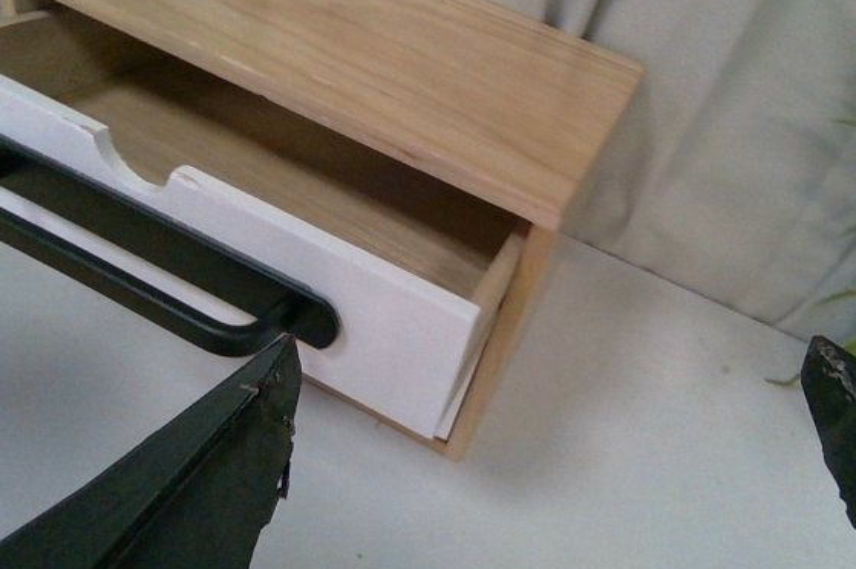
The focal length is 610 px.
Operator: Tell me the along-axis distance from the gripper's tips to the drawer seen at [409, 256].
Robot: 0.220 m
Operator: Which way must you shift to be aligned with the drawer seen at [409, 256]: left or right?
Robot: left
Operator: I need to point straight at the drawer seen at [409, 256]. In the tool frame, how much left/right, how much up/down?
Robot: 0.056 m to the left and 0.130 m down
